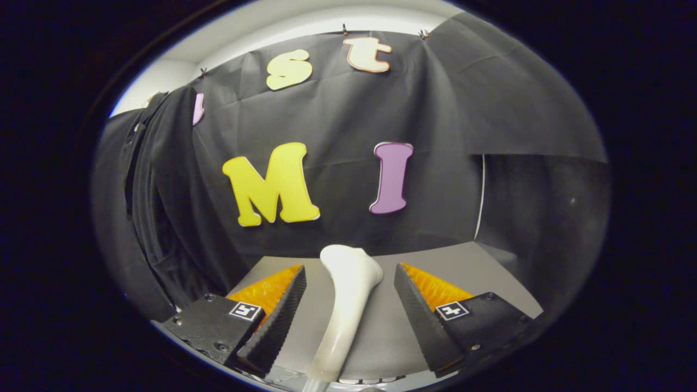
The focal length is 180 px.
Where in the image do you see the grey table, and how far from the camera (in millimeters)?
[463,267], 244 millimeters

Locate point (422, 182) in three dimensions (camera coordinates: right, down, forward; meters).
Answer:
(0.272, -0.076, 0.650)

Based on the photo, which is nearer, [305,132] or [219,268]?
[219,268]

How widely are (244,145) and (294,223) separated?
434mm

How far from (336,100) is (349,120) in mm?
106

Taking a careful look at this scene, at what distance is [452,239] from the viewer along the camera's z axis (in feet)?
2.222

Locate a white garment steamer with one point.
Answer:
(347, 305)

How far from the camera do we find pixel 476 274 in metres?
0.213

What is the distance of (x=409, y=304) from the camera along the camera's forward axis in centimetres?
9.8

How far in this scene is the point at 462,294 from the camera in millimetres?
82

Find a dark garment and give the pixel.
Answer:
(158, 196)

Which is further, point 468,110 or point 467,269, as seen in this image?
point 468,110

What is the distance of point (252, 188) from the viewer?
631 millimetres

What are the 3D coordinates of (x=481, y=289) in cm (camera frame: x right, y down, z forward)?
(19.4, 15.9, 17.3)

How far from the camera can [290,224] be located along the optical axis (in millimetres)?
687

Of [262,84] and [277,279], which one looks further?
[262,84]

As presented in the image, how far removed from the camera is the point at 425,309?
73 millimetres

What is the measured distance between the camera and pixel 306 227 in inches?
27.36

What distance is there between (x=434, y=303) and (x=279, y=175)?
0.656m

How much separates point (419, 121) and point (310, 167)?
0.461 m

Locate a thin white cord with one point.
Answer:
[482,196]
